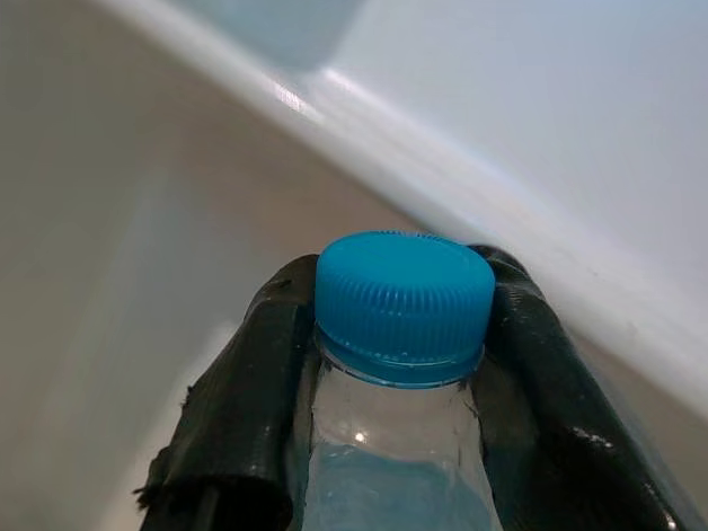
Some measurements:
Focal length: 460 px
The depth at the point at column 426, row 366 is 6.9 cm.
The point at column 381, row 300 sits 6.7 cm from the camera.
The point at column 433, row 380 lies at roughly 7.2 cm from the camera.
The photo places the point at column 300, row 312 at a depth of 7.3 cm.
In this image, the depth of the point at column 390, row 364 is roughly 6.9 cm.
Judging by eye, the point at column 321, row 270 is 7.7 cm from the camera.
The depth of the point at column 267, row 337 is 6.7 cm.
